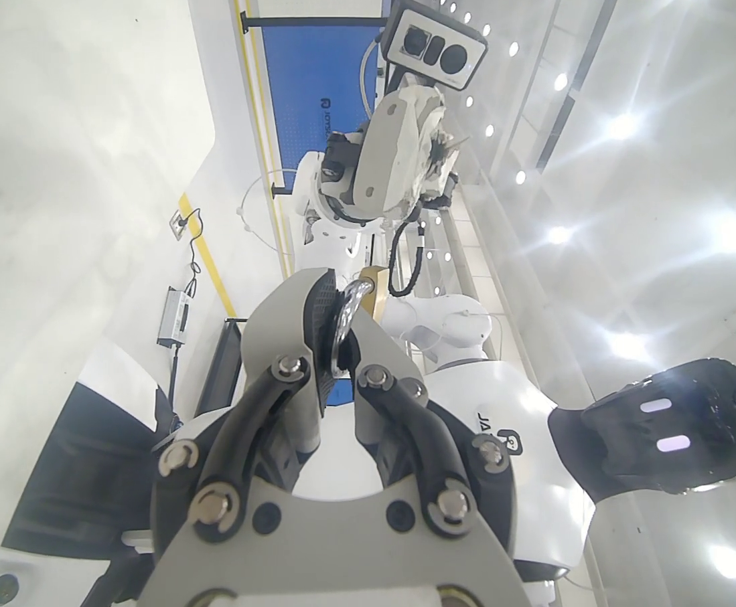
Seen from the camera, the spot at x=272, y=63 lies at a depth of 2.46 m.
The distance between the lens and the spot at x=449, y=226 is 7.07 m.
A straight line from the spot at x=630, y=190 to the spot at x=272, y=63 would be 4.66 m long.
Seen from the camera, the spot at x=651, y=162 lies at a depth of 3.99 m.
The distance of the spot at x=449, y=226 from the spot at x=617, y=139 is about 3.22 m.
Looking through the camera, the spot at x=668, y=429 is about 0.42 m away.
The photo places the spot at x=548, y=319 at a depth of 5.50 m.
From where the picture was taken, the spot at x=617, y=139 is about 4.37 m away.
